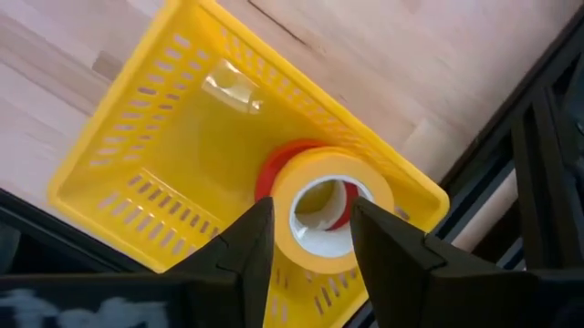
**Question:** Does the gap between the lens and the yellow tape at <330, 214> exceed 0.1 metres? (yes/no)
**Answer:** Yes.

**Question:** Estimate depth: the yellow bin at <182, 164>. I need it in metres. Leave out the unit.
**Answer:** 0.185

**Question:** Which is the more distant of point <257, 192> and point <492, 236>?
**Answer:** point <492, 236>

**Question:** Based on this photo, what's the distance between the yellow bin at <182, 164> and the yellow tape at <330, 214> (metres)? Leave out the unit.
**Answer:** 0.096

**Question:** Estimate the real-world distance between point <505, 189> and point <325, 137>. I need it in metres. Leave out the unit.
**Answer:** 0.135

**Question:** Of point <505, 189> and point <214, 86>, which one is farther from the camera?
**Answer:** point <505, 189>

